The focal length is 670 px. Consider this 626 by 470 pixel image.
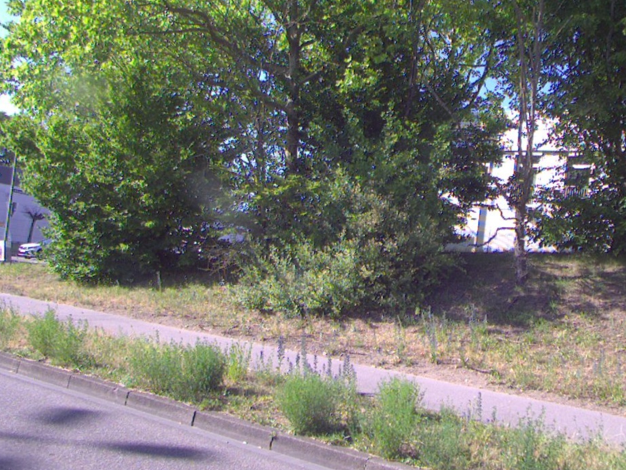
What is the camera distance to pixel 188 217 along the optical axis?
15.9m

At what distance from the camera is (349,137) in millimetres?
13957

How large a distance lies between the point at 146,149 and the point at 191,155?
103 cm

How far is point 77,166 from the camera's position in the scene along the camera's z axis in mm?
15809

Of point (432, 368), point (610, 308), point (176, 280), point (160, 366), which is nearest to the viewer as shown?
point (160, 366)

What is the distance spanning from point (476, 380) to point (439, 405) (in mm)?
1921

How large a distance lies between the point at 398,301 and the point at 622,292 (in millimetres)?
4171

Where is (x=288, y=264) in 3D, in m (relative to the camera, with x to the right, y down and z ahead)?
(-0.49, 0.59, 13.96)

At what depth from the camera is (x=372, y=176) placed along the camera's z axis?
12790 mm

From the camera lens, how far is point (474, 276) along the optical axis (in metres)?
13.6

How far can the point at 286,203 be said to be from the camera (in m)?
13.3

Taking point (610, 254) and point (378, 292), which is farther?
point (610, 254)

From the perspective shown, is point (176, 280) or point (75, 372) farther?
point (176, 280)

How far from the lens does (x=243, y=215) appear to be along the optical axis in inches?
551

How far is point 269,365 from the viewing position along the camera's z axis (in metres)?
9.44

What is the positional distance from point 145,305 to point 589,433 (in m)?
10.4

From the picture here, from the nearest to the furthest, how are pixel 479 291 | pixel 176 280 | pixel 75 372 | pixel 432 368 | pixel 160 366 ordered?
pixel 160 366 < pixel 75 372 < pixel 432 368 < pixel 479 291 < pixel 176 280

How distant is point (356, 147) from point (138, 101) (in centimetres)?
533

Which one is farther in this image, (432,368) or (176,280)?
(176,280)

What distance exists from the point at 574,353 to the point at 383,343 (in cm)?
311

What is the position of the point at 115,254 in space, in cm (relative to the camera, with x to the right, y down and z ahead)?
(-467, 46, 1642)

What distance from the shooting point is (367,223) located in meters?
12.9

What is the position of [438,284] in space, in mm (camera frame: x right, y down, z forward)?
(2480, 923, 12944)
